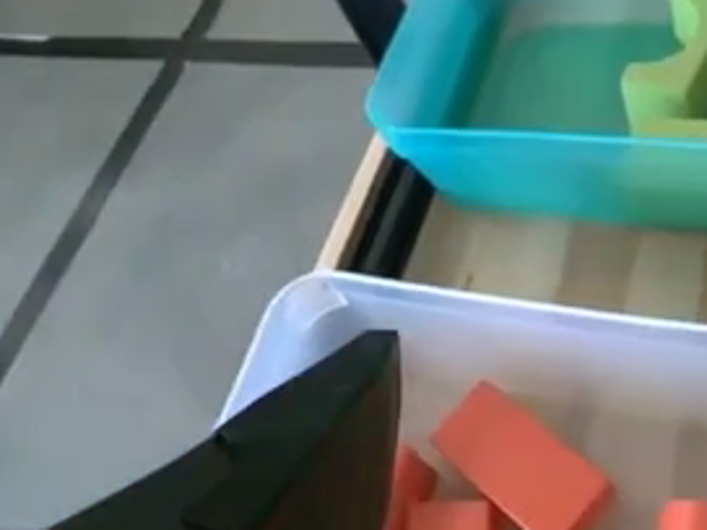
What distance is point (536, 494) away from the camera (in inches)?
10.59

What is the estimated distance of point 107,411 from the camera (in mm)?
1590

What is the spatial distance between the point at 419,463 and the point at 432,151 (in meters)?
0.113

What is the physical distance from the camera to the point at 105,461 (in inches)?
60.39

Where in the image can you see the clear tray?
[321, 315]

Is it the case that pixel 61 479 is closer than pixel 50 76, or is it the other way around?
pixel 61 479

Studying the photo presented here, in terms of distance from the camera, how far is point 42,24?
243.4 cm

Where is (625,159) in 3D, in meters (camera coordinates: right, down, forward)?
(0.092, -0.036, 0.274)

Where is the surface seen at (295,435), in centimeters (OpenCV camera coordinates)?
(-0.5, 1.5, 7.8)

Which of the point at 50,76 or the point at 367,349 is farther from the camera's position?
the point at 50,76

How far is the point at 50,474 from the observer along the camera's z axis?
1574 mm

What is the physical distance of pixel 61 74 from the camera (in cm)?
225.1

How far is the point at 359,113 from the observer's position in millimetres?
1695

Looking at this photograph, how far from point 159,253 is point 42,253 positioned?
31.0cm

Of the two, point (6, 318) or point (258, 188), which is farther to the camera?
point (6, 318)

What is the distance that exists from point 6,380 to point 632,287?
1.636 meters

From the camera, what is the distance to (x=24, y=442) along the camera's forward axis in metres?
1.639

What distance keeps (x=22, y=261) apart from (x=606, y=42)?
174.4 cm

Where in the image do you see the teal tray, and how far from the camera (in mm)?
[448, 40], 364 mm
